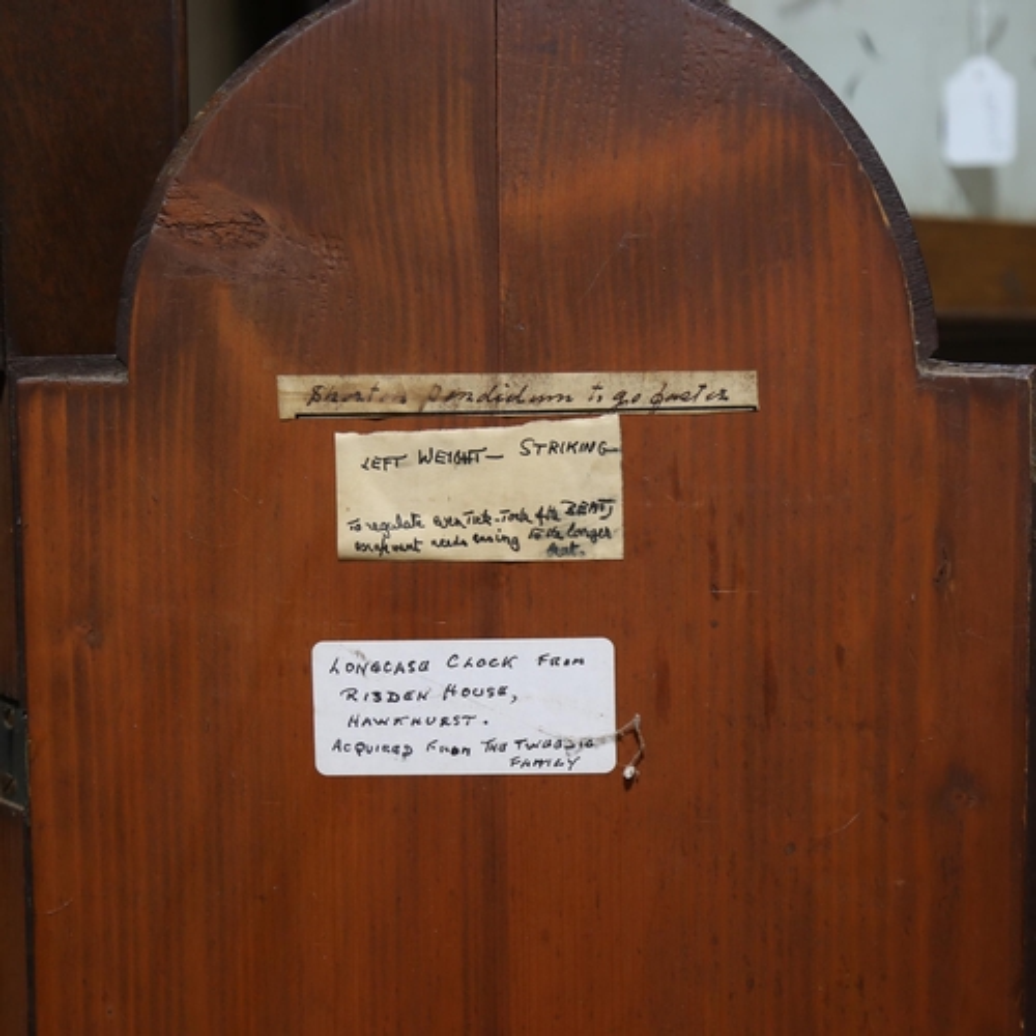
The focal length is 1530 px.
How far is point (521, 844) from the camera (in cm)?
44.3
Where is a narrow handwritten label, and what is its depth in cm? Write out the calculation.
Location: (519, 392)
Edges: (278, 396), (755, 392)
Span in the image = sqrt((755 - 278)^2 + (396 - 392)^2) = 477 px
Physical span ≈ 13.5 cm
Distance from the camera = focal length * physical span / span in the image = 1530 * 13.5 / 477 = 43.3 cm
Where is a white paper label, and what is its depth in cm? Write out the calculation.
Location: (465, 707)
Edges: (313, 707), (614, 705)
Span in the image = sqrt((614 - 313)^2 + (707 - 705)^2) = 301 px
Physical span ≈ 8.7 cm
Distance from the camera = focal length * physical span / span in the image = 1530 * 8.7 / 301 = 44.2 cm
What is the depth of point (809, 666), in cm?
43.8
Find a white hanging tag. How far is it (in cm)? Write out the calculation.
Location: (981, 114)
Edges: (976, 166), (983, 54)
Span in the image = sqrt((983 - 976)^2 + (166 - 54)^2) = 112 px
Physical span ≈ 4.5 cm
Distance from the camera = focal length * physical span / span in the image = 1530 * 4.5 / 112 = 61.5 cm
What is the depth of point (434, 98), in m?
0.429
